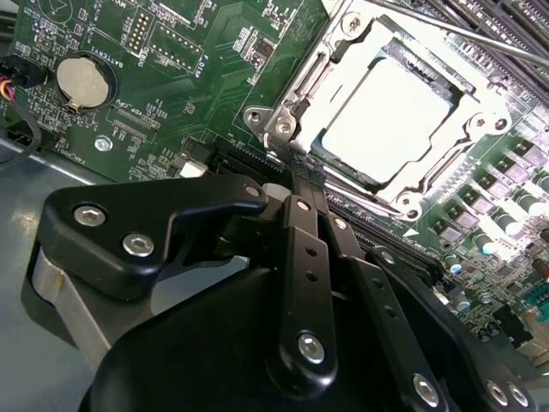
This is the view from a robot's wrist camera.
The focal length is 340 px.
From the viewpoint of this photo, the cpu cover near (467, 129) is 14.5 cm away.
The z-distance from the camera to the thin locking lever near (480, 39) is 13.0 cm.
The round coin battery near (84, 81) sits 13.4 cm from the camera.
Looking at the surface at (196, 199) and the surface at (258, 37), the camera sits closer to the surface at (196, 199).
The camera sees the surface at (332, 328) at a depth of 6.9 cm.
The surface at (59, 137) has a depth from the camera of 15.2 cm.
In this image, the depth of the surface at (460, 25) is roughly 12.8 cm.
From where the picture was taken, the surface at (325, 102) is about 13.8 cm away.
